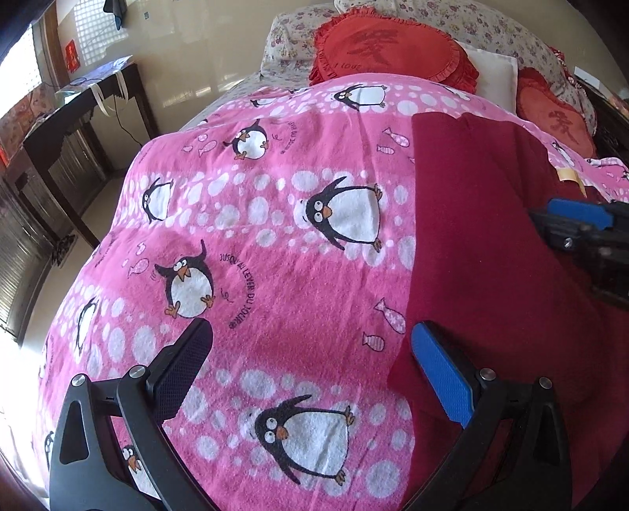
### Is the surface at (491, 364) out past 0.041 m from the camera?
Yes

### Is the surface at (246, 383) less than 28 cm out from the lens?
Yes

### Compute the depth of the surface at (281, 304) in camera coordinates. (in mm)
About 138 mm

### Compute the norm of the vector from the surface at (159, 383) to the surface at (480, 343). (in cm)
About 13.3 cm

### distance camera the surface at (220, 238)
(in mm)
About 161 mm

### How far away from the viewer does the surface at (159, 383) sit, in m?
About 0.061 m

